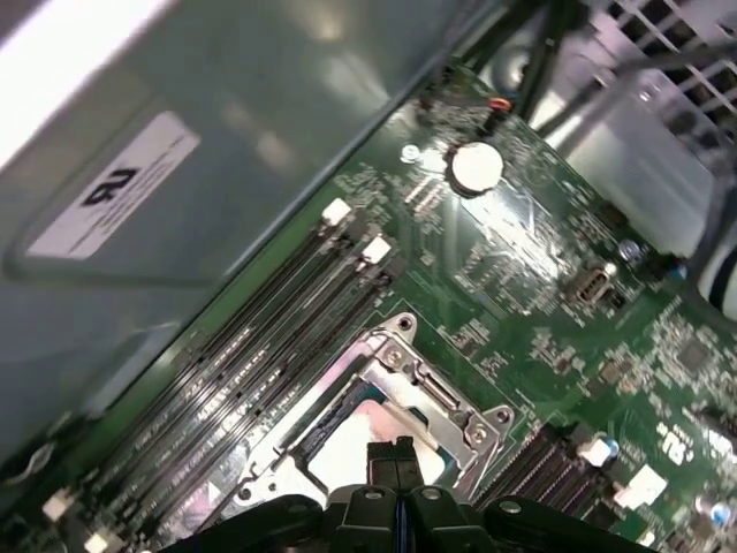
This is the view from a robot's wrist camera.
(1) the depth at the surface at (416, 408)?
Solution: 0.180 m.
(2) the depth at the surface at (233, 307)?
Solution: 0.183 m.
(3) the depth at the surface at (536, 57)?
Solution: 0.200 m.
